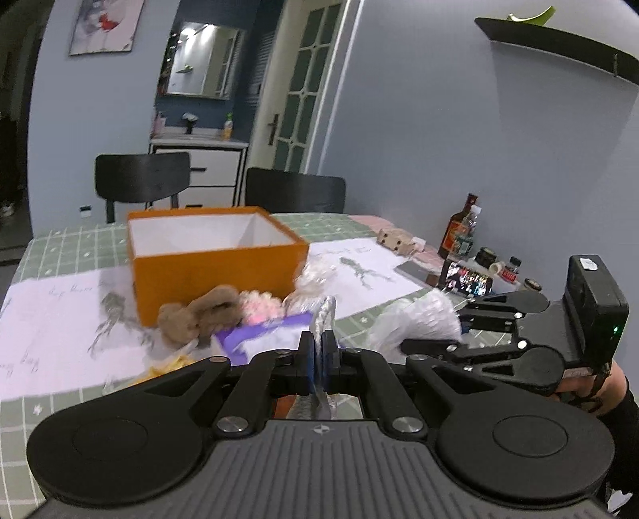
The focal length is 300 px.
**Ranking the brown plush toy at (199, 315) and the phone at (469, 279) by distance from the camera, which comes out farther?**
The phone.

**Which one's nearer, the purple tissue pack at (255, 335) or the open orange box at (215, 260)?**
The purple tissue pack.

**Judging from the image, how far is the phone at (469, 279) from the open orange box at (215, 260) in centimeters?**
65.1 cm.

